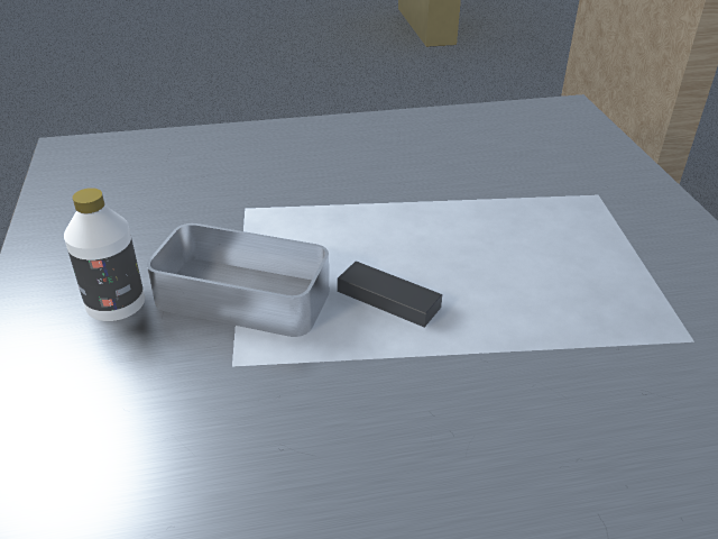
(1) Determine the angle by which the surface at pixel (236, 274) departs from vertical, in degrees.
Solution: 90
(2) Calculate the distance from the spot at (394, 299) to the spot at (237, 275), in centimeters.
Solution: 20.0
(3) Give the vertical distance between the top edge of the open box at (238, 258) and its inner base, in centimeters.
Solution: 5.2
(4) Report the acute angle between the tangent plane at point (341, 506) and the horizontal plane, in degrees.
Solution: 0
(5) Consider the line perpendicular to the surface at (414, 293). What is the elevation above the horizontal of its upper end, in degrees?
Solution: 90
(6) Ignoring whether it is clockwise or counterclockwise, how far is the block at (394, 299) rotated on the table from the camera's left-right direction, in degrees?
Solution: 32
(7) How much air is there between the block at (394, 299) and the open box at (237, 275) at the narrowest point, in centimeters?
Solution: 0.9
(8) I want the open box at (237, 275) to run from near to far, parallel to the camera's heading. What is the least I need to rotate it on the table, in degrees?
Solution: 75
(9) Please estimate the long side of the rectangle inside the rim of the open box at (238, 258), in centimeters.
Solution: 18.6
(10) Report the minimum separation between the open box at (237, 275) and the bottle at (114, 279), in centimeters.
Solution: 1.2
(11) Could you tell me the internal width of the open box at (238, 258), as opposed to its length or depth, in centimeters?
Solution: 9.4
